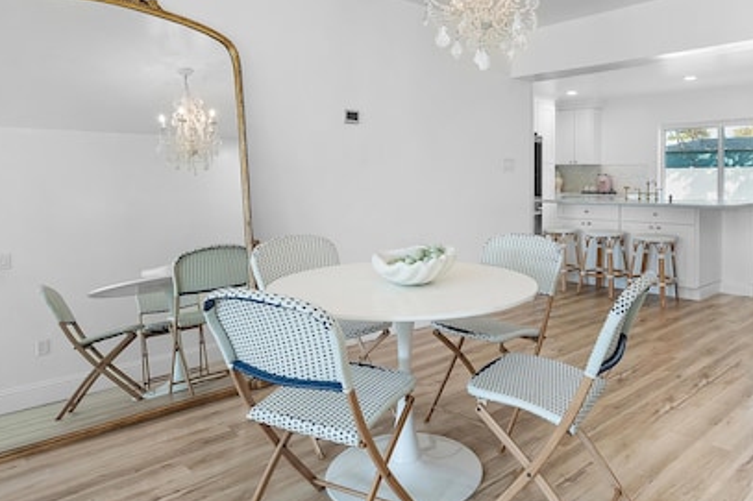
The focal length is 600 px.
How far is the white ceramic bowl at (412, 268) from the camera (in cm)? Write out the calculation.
Edge pixels: (371, 261), (453, 256)
Physical size ≈ 31.6 cm
Size in pixels = √((453 − 371)² + (261 − 256)²) = 82 px
Depth = focal length × physical size / size in pixels = 600 × 31.6 / 82 = 231.2 cm
